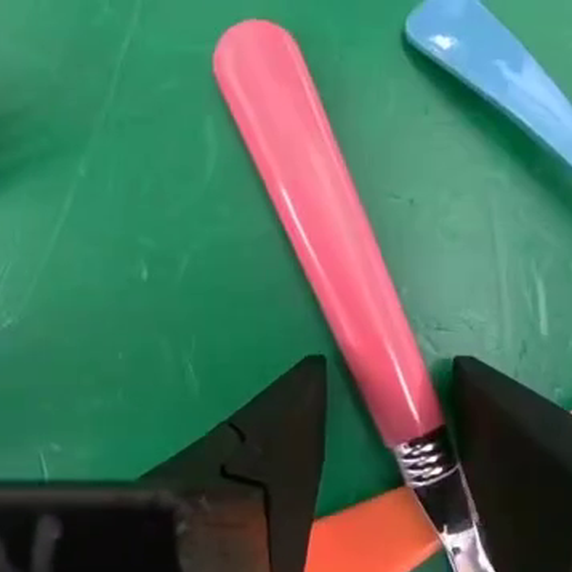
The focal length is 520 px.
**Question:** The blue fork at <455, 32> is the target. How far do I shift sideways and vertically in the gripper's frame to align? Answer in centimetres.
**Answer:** 1.4 to the right; 6.8 up

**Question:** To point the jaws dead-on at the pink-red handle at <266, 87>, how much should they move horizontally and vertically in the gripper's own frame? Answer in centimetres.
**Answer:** 2.5 to the left; 5.7 up

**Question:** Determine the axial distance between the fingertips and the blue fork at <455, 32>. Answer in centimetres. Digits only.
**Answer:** 2.7

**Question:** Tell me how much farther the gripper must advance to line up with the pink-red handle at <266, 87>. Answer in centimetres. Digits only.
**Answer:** 1.3

